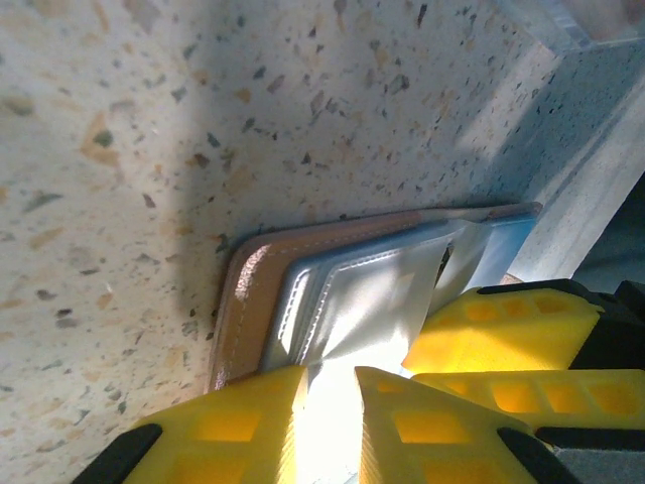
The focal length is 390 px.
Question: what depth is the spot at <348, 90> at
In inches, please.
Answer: 2.6

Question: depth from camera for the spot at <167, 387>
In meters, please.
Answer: 0.075

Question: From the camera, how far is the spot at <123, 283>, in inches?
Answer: 2.2

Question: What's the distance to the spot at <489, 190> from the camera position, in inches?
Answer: 5.4

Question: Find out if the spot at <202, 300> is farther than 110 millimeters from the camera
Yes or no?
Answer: no

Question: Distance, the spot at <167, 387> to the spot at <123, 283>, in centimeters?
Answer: 2.9

